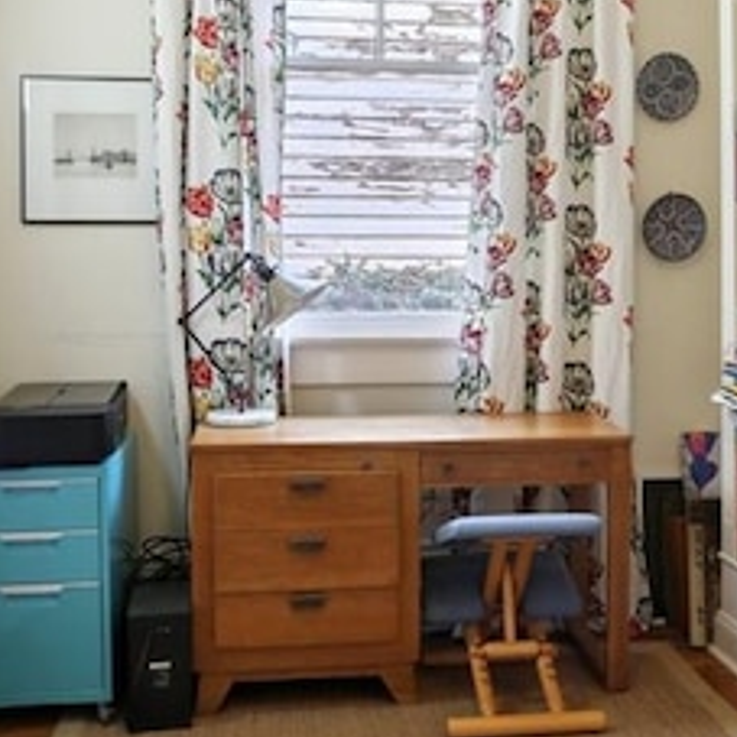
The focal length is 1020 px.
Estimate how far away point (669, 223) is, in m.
3.297
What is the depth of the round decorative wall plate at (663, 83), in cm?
328.1
